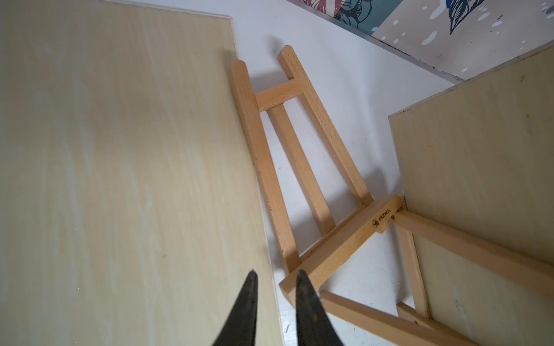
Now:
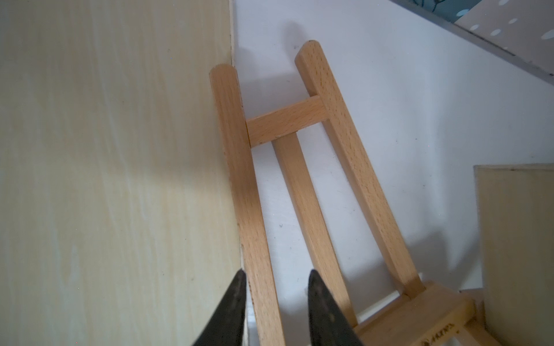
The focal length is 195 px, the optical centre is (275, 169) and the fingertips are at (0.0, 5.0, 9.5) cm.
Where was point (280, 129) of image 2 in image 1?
[275, 99]
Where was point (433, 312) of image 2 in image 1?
[378, 207]
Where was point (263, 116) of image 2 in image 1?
[264, 91]
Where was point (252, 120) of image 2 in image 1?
[258, 93]
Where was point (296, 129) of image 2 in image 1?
[284, 100]
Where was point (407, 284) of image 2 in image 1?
[363, 197]
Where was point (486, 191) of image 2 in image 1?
[395, 128]
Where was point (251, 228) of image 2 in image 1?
[264, 161]
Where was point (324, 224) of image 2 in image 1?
[307, 162]
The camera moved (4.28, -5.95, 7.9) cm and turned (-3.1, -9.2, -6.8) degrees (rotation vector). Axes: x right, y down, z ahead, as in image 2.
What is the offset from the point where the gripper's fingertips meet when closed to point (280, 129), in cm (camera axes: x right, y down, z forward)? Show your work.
In image 1: (275, 99)
Lens distortion: small, but non-square pixels can throw off triangulation
Estimated depth ~ 14.3 cm
Right of the camera ~ 0.3 cm
Down from the camera ~ -2.7 cm
From the fingertips = (right, down, depth) - fingertips = (0.3, -2.7, 14.3) - (0.0, 5.0, 9.5) = (0.3, -7.7, 4.8) cm
Is that point where the fingertips would close? no
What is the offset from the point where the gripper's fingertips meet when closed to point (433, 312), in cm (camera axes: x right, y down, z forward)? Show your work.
In image 1: (378, 207)
Lens distortion: small
With the camera's turn undone = (378, 207) rotated by (3.1, 9.2, 6.8) degrees = (415, 214)
Disparity in y = 214 - 312 = -98 px
Pixels from centre = 214 - 169 = 45 px
Depth = (focal length * move down - pixels from centre * move ahead) / disparity = (195 * (-5.95) - 45 * 7.9) / (-98) = (-1160.25 - 355.5) / (-98) = -1515.75 / (-98) = 15.5 cm
Right of the camera ~ 12.6 cm
Down from the camera ~ 10.7 cm
From the fingertips = (right, down, depth) - fingertips = (12.6, 10.7, 15.5) - (0.0, 5.0, 9.5) = (12.6, 5.7, 6.0) cm
Is that point where the fingertips would close? no
